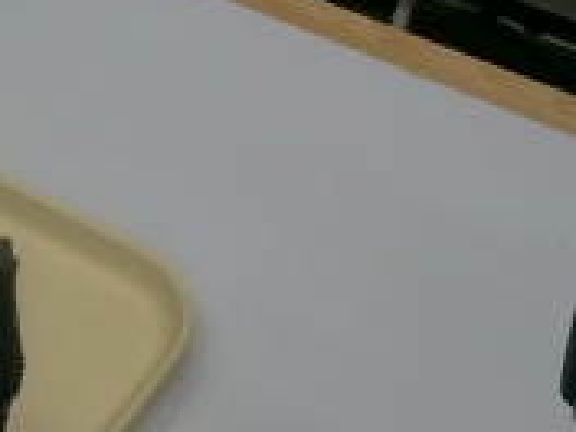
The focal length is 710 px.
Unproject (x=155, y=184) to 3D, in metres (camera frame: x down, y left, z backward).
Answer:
(-0.013, 0.055, -0.290)

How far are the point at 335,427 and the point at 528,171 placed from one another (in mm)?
192

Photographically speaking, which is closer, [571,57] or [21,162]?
[21,162]

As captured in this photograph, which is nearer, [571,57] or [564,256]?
[564,256]

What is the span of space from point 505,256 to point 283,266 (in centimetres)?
9.9

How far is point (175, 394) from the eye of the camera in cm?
21.6

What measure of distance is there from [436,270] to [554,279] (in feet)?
0.169

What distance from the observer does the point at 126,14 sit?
1.291ft

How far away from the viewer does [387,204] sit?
0.314 m

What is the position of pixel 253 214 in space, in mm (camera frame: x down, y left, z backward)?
(0, 15, -289)

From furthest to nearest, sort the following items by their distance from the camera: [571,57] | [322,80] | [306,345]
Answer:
1. [571,57]
2. [322,80]
3. [306,345]

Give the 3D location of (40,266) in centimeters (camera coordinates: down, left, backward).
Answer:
(1.8, 8.6, -23.9)

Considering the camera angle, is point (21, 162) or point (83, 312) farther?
point (21, 162)

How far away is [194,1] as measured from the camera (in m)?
0.423

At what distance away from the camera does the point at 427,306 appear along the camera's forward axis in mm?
272

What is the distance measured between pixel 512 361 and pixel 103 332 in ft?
0.475

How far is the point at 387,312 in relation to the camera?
26.5 cm

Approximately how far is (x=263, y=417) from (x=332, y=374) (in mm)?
31

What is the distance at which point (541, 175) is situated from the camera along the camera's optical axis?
360mm

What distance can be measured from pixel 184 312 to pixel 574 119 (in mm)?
323

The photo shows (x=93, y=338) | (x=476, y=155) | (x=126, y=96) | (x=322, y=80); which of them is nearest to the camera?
(x=93, y=338)

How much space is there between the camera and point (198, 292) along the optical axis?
9.83 inches

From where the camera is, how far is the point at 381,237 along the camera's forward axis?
0.297 metres
